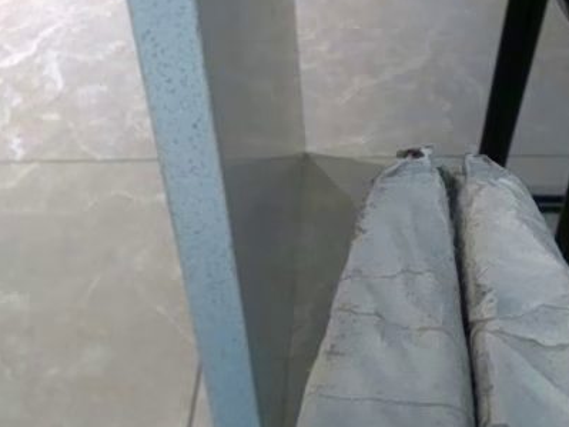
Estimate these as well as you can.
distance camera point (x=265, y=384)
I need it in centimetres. Approx. 87.9 cm.
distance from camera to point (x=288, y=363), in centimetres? Approx. 109.5 cm.
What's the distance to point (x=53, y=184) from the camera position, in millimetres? Approx. 1407 mm.
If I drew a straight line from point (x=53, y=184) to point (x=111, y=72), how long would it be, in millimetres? Approx. 316 mm.
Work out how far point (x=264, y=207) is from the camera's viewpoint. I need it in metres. Approx. 0.900 m.
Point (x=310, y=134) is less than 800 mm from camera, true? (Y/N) N.
